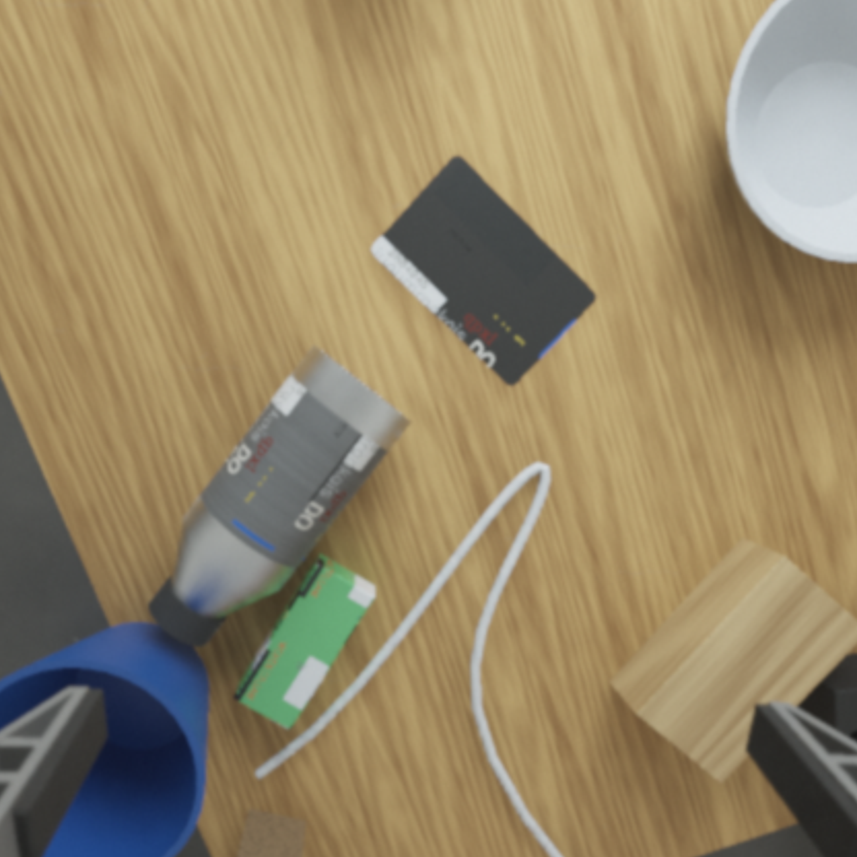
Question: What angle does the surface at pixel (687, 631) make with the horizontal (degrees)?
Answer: 90

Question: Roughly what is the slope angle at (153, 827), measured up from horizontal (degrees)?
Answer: 80

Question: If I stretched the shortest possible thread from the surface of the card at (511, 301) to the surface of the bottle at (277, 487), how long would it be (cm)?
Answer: 4.2

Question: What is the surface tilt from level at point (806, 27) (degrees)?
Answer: 48

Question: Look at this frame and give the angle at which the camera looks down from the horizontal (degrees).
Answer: 83

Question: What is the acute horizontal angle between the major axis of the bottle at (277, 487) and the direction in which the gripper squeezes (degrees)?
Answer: 53

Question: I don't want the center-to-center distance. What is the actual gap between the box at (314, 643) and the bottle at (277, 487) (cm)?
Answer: 0.7

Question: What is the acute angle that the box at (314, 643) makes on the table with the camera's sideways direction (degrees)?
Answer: 58

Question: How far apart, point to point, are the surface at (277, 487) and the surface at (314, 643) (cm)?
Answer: 8.1

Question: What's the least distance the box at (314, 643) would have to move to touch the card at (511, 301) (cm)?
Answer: 10.8

